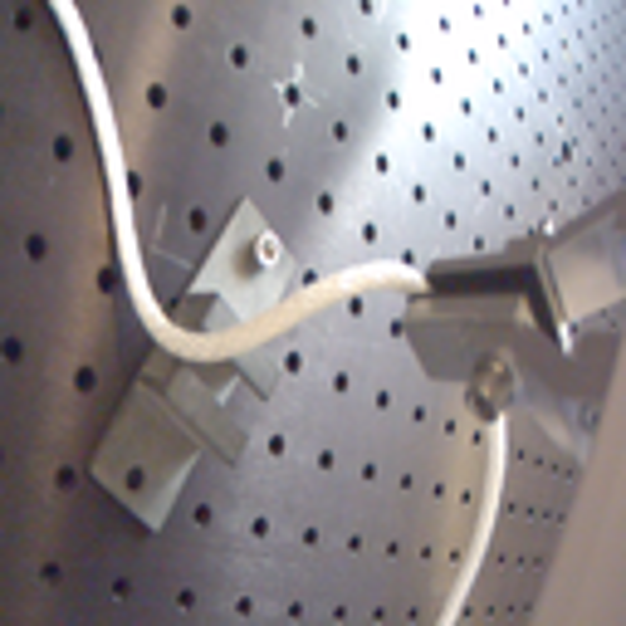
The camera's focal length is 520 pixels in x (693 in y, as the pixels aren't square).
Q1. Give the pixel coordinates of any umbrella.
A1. The camera can't see the umbrella from here.

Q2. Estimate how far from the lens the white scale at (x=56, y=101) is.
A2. I can't answer that: there isn't a white scale in the photo.

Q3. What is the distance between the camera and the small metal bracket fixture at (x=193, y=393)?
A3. 14.3 cm

